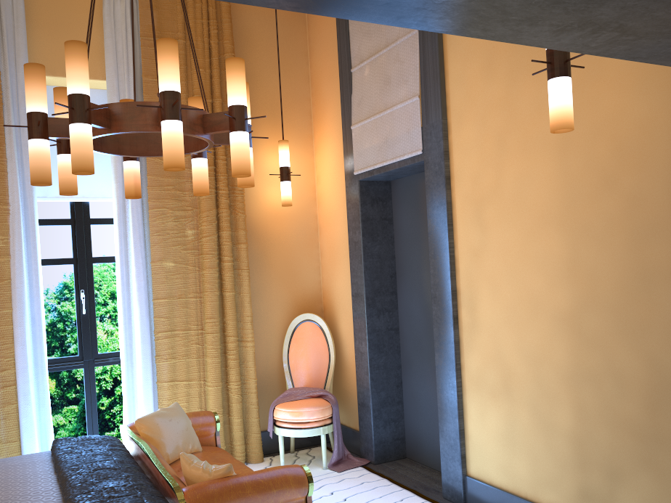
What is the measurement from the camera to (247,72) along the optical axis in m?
5.38

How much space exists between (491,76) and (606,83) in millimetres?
791

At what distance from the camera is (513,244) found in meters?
3.48

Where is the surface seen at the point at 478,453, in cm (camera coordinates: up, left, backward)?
(-120, -85, -380)

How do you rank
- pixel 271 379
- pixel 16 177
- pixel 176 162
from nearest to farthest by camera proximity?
1. pixel 176 162
2. pixel 16 177
3. pixel 271 379

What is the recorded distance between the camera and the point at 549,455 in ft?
10.8

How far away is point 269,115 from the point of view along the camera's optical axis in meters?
5.45

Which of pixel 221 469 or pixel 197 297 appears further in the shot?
pixel 197 297

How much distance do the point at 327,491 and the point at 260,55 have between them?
11.5 ft

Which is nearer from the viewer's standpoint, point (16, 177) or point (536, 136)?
point (536, 136)

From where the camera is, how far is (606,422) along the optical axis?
2962mm

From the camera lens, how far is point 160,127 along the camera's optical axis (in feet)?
9.29

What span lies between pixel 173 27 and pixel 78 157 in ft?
8.89

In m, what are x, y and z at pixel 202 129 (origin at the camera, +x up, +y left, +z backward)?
(0.56, 0.61, -3.00)

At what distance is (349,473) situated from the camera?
182 inches

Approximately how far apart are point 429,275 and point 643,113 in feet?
6.89

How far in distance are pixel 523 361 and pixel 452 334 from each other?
22.5 inches

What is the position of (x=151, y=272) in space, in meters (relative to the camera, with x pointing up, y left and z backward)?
(-0.16, 1.39, -4.87)

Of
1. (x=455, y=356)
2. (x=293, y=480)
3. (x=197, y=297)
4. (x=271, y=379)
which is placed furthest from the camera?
(x=271, y=379)

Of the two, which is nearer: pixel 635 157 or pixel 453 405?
pixel 635 157

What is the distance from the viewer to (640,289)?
2787mm

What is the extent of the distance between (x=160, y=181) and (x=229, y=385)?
1638 mm

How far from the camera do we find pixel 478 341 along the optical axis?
3764 mm
